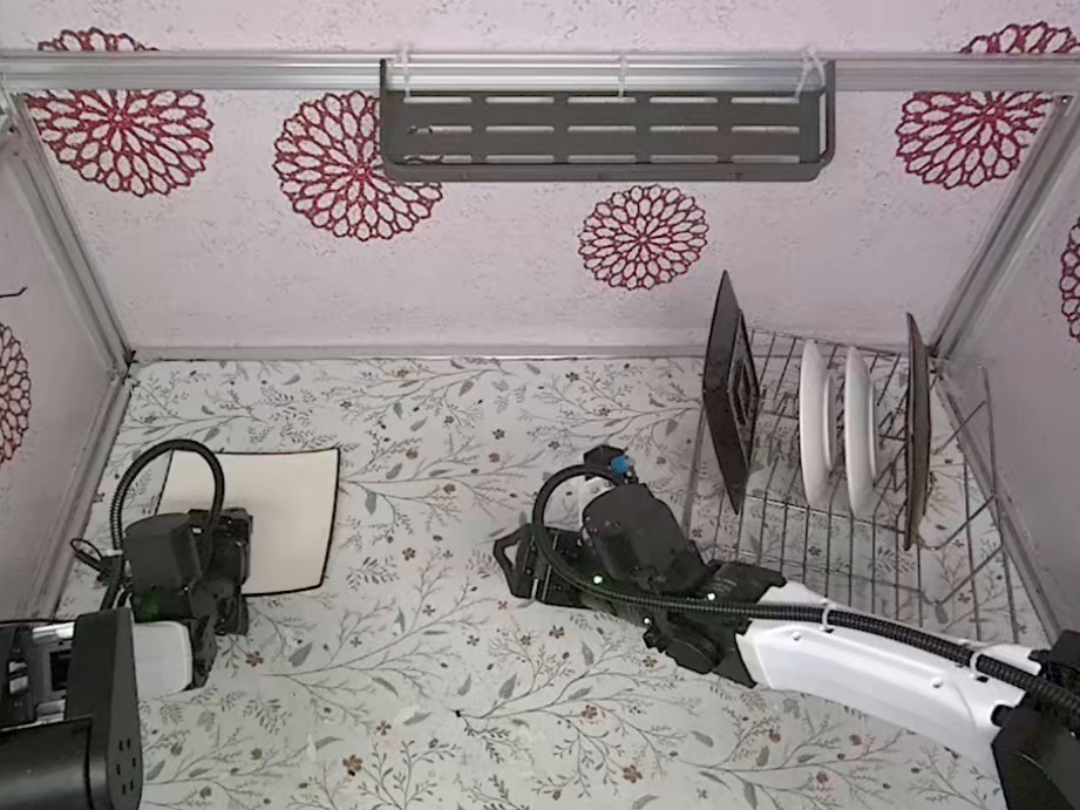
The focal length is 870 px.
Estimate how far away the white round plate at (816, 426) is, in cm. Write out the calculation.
Physical size ≈ 17.9 cm
Edges: (816, 348), (816, 505)
Size in the image = 505 - 348 = 157 px
Depth = focal length × physical size / size in the image = 870 × 17.9 / 157 = 99.2 cm
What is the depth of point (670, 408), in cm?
117.9
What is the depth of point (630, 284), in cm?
120.6
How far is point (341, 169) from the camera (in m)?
1.058
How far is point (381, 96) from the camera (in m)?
0.909
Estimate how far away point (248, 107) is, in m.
0.991
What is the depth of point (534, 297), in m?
1.220
